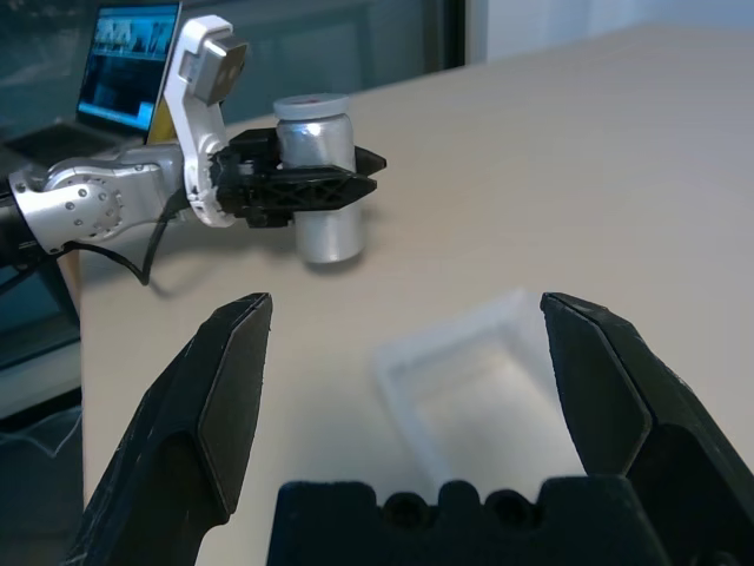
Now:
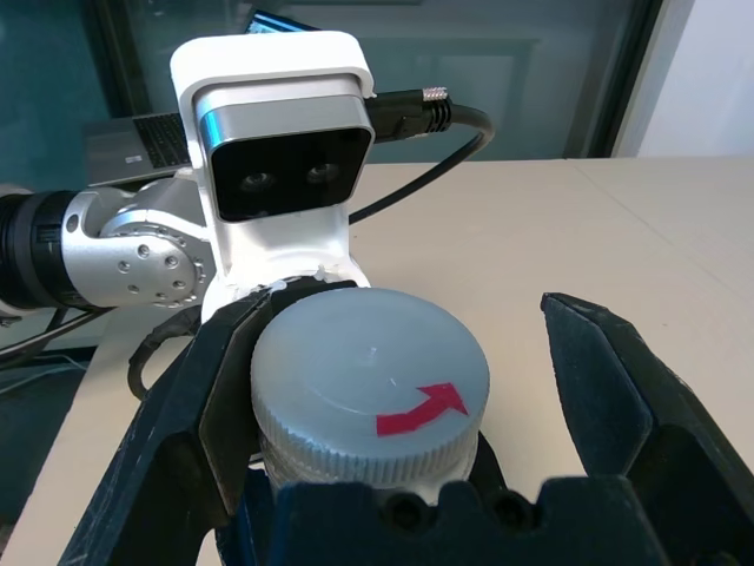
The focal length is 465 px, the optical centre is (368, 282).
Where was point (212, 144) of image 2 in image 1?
moved
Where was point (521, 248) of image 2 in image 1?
[416, 145]
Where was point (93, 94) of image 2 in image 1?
out of view
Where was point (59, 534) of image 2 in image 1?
[118, 427]
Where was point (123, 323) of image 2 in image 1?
[88, 287]
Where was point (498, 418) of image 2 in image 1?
[445, 245]
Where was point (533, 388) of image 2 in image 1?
[463, 221]
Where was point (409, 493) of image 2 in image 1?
on the gripper
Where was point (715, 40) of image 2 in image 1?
out of view
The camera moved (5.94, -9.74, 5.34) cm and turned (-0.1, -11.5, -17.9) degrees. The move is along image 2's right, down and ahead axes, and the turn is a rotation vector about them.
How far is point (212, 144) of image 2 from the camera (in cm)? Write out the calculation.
Same point in image 1: it moved, so can't triangulate
Estimated depth: about 12.0 cm
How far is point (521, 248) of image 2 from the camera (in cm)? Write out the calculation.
Same point in image 1: (416, 145)
Lens distortion: small
Without the rotation = (416, 145) rotated by (0.1, 11.5, 17.9) degrees = (555, 175)
Disparity in y = 175 - 248 = -73 px
Pixels from centre = 175 - 282 = -107 px
Depth = (focal length * move down - pixels from centre * move ahead) / disparity = (465 * (-9.74) - (-107) * 5.34) / (-73) = (-4529.1 - (-571.38)) / (-73) = -3957.72 / (-73) = 54.2 cm
